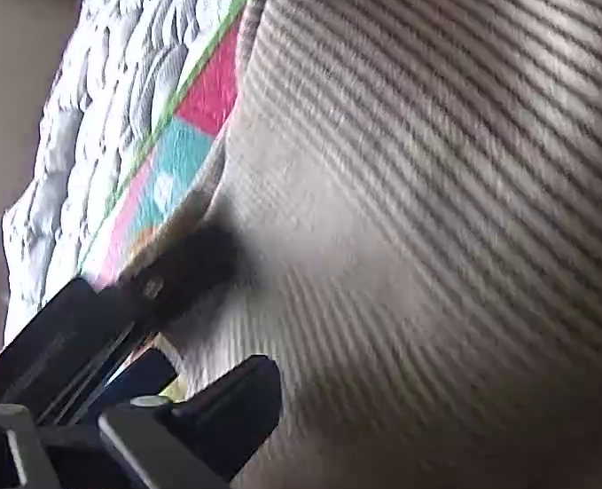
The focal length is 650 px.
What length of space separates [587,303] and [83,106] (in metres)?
0.674

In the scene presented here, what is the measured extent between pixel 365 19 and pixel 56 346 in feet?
0.377

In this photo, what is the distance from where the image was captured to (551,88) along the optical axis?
108 millimetres

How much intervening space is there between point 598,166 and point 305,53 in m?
0.078

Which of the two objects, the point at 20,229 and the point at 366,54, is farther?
the point at 20,229

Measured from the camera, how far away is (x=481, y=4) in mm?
121

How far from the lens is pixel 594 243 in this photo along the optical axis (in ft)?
0.341

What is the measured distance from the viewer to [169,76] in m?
0.468

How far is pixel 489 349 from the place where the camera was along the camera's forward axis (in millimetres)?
119

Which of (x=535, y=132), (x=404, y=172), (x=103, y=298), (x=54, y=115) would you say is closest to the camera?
(x=535, y=132)

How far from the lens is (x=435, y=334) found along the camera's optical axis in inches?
4.97

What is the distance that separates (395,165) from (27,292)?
667mm

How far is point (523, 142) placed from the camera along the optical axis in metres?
0.112

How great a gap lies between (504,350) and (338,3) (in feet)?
0.278

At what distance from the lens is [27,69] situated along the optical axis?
5.364 ft

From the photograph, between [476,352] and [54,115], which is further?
[54,115]

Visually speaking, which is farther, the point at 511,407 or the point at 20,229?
the point at 20,229

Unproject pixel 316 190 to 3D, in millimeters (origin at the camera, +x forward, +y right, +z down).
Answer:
(155, 3, -13)

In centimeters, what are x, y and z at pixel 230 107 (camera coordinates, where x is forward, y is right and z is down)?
(36.2, -4.1, -7.4)

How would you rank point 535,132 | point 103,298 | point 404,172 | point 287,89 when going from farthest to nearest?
point 103,298 → point 287,89 → point 404,172 → point 535,132

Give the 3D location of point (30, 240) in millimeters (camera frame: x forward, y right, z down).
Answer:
(715, -313, -1)

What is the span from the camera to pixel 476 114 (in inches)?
4.77

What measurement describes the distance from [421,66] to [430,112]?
10mm
